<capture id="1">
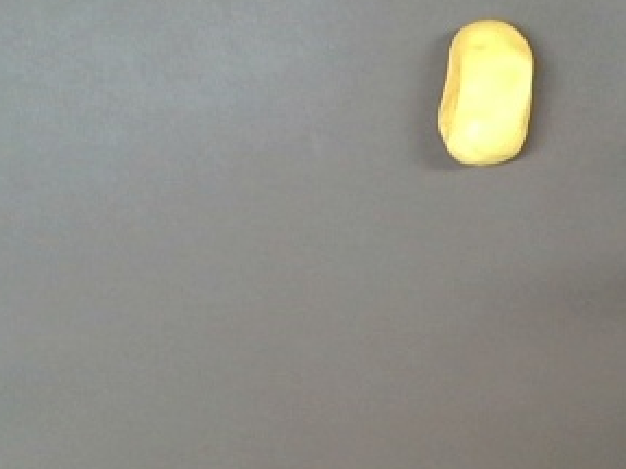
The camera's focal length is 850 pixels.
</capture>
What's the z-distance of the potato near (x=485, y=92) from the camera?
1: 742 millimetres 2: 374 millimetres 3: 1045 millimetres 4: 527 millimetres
4
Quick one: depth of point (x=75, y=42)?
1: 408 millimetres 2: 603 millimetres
2
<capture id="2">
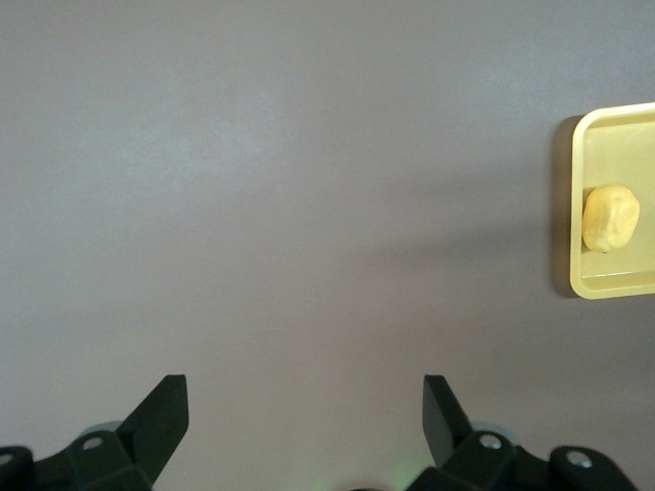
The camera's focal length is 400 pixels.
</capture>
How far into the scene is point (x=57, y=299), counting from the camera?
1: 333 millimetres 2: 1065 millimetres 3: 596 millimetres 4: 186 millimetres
3
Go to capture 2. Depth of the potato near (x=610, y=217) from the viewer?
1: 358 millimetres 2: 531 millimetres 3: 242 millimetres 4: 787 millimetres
2
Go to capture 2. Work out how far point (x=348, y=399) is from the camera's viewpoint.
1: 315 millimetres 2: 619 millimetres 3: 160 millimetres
2
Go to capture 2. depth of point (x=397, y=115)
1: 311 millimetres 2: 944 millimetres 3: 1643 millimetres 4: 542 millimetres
4
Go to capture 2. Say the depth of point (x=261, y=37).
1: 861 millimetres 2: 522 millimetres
2
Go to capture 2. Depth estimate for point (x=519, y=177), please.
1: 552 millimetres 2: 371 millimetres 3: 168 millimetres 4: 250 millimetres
1
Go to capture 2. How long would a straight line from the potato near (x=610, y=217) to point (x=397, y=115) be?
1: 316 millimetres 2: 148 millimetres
1
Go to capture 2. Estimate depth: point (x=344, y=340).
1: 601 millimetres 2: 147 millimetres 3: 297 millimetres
1
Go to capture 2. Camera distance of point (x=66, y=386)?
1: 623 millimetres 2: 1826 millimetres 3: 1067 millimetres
1
